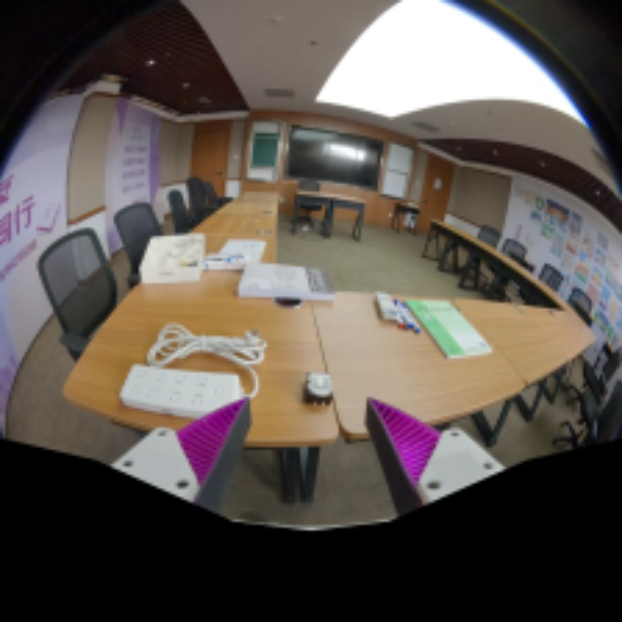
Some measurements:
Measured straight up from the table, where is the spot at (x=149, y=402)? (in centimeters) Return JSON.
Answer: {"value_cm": 2.7}
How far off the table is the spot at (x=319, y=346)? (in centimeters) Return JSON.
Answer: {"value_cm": 0.0}
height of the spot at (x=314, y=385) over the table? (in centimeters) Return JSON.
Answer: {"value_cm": 2.7}
